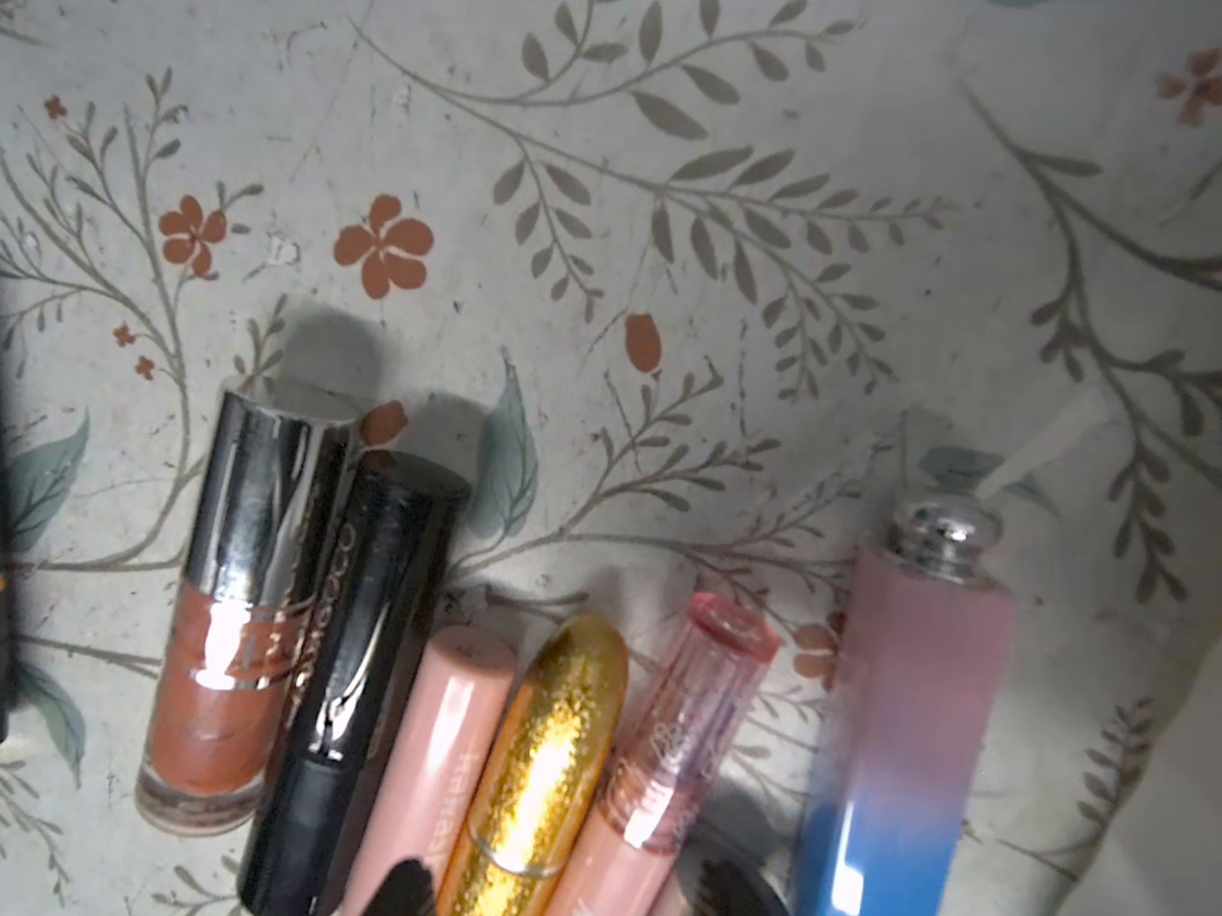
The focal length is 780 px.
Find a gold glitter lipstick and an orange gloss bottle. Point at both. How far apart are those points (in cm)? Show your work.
Gold glitter lipstick: at (533, 805), depth ≈ 13.8 cm
Orange gloss bottle: at (235, 627), depth ≈ 13.4 cm
Gap across the image ≈ 5.9 cm
Depth gap = 13.8 − 13.4 = 0.4 cm
Total distance = √(gap across the image² + depth gap²) = √(5.9² + 0.4²) = 5.9 cm
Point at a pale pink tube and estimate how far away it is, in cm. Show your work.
Location: (423, 749)
Opposite edges: (382, 784), (463, 812)
Size in the image = √((463 − 382)² + (812 − 784)²) = 86 px
Real size ≈ 1.6 cm
Depth = focal length × real size ÷ size in the image = 780 × 1.6 ÷ 86 = 14.5 cm
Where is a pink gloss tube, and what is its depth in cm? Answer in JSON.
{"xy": [616, 915], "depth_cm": 14.1}
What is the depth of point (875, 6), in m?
0.12
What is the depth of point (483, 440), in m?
0.14
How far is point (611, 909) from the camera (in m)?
0.14
